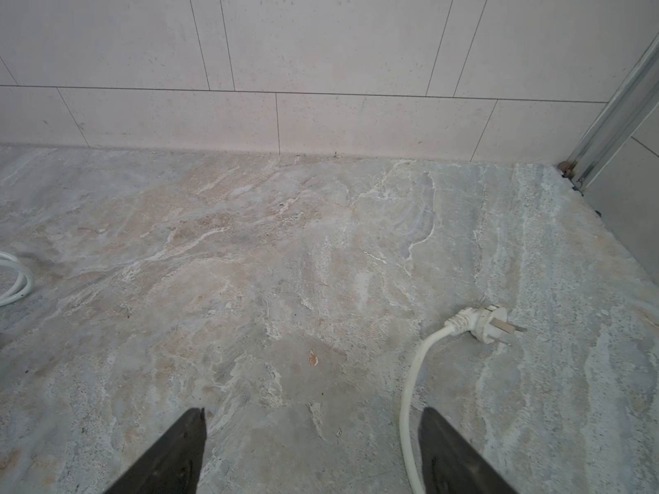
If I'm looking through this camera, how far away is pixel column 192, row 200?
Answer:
Approximately 35.2 cm.
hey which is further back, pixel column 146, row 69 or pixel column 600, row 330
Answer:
Pixel column 146, row 69.
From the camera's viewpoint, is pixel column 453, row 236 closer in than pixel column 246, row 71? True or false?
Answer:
True.
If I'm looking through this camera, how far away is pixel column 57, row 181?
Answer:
Approximately 36.2 cm.
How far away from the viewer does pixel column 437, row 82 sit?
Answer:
Approximately 40.7 cm.
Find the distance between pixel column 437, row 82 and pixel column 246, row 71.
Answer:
Approximately 26.3 cm.
